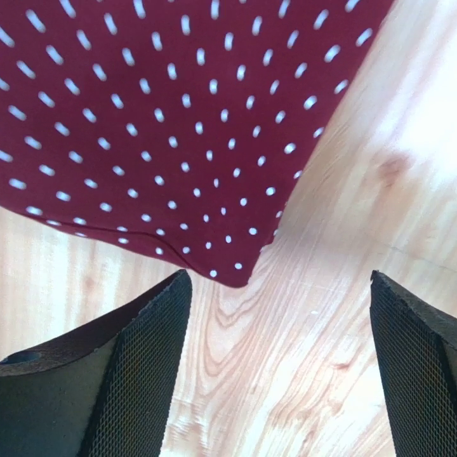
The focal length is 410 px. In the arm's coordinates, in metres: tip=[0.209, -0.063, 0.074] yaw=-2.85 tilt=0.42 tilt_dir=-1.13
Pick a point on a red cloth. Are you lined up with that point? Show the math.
Red cloth: pixel (122, 116)
Going straight down, the gripper lands at: (290, 208)
Gap right in the image ≈ -0.079 m
Gap up in the image ≈ 0.046 m
Image right, in the arm's axes = (cos(yaw), sin(yaw)) = (cos(-2.85), sin(-2.85)) = (-0.958, -0.287)
Image up, in the arm's axes = (-sin(yaw), cos(yaw)) = (0.287, -0.958)
Move = gap right × image right + gap up × image up = -0.079 × (-0.958, -0.287) + 0.046 × (0.287, -0.958) = (0.089, -0.021) m
Goal = tip + move = (0.209, -0.063) + (0.089, -0.021) = (0.298, -0.084) m
Distance to move = √(0.089² + (-0.021)²) = 0.091 m
Lined up (within 0.02 m)? 0.091 ≥ 0.02, so no
